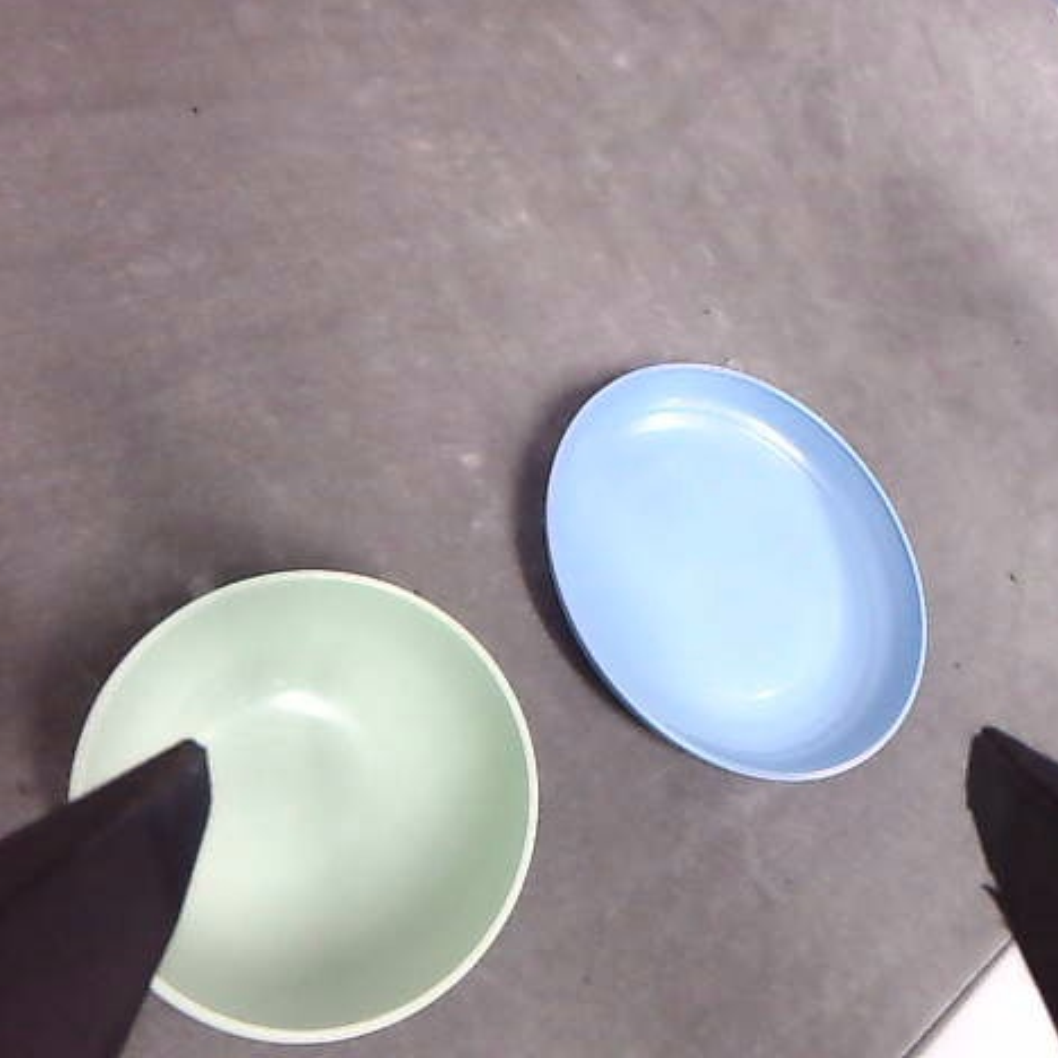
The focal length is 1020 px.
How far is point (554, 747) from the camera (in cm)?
40.5
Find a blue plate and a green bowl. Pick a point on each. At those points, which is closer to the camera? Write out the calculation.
Blue plate: pixel (735, 566), depth ≈ 48.1 cm
Green bowl: pixel (362, 864), depth ≈ 34.6 cm
Depths: 34.6 < 48.1
Answer: green bowl
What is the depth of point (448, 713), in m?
0.357
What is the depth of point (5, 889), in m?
0.087
